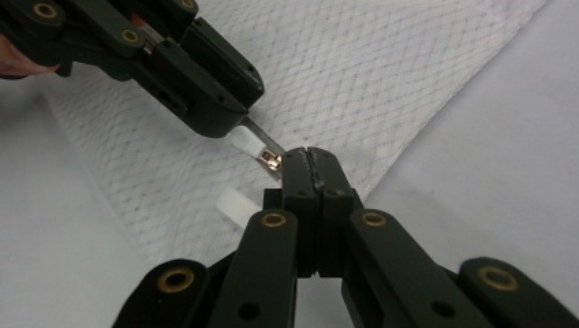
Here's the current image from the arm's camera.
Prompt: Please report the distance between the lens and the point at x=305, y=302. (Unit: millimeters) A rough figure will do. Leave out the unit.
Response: 114

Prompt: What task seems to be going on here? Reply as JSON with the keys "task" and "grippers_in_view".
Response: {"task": "handling the zipper on a white mesh-like fabric item", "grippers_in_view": 2}

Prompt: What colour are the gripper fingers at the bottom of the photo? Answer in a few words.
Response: Black, with brass-coloured fittings

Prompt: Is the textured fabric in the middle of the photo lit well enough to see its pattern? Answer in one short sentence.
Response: Yes, the light is fairly soft and even, and the fabric's crisscross pattern can be seen.

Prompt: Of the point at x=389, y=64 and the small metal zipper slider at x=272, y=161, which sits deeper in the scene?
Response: point at x=389, y=64

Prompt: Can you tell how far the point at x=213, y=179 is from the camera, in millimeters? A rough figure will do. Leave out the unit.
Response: 146

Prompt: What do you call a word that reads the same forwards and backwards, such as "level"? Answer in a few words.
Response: A palindrome

